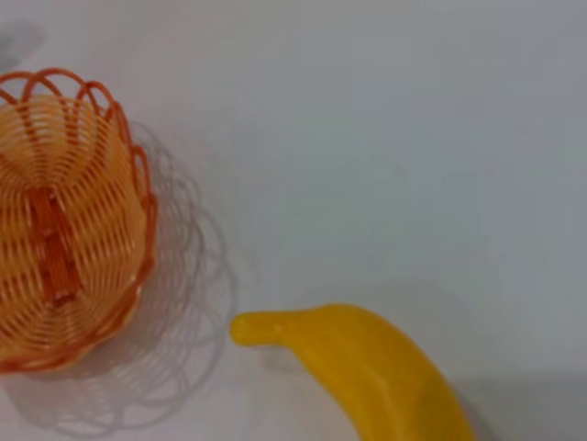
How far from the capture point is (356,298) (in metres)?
0.241

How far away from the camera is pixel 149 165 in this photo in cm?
31.0

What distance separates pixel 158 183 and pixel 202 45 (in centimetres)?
11.8

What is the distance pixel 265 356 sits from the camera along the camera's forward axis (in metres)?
0.233

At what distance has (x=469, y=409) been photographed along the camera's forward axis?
0.207m

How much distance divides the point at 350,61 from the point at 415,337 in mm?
181

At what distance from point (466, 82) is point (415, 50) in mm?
40

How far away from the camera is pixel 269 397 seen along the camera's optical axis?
22.2 cm

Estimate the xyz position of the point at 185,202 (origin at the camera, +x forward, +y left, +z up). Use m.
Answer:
(0.290, 0.060, 0.010)

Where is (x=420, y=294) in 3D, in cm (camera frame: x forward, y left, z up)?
(23.8, -5.2, -3.1)

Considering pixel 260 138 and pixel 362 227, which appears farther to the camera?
pixel 260 138

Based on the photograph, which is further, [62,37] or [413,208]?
[62,37]

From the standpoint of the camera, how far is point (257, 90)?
33.4 centimetres

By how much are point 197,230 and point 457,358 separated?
5.38 inches

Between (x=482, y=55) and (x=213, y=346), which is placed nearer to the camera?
(x=213, y=346)

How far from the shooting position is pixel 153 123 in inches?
13.04

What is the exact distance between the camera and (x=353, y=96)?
31.7cm
